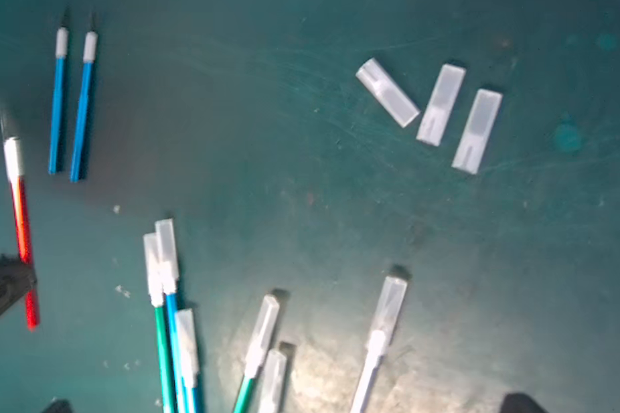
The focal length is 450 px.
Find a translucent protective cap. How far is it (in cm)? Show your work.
Position in the image: (266, 320)
Edges: (250, 377), (273, 295)
Apparent span = √((273 - 250)² + (377 - 295)²) = 85 px
Actual span ≈ 5.5 cm
Depth = focal length · actual span / apparent span = 450 · 5.5 / 85 = 29.1 cm
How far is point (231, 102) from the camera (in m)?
0.311
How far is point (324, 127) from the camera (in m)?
0.280
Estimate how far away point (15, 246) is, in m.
0.422
